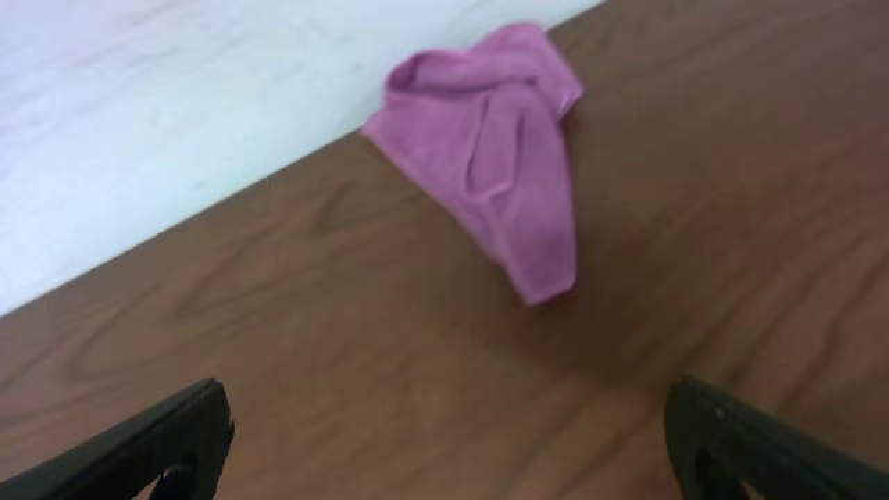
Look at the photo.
[request] Depth to the cloth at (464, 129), please.
a. 19 centimeters b. 34 centimeters
[reply] b
[request] Find how much the cloth is above or below the end effector axis, per the wrist camera. [centimetres] A rough figure will do.
[reply] Up by 1 centimeter.
[request] right of the claw: the cloth?
a. Yes b. No
[reply] a
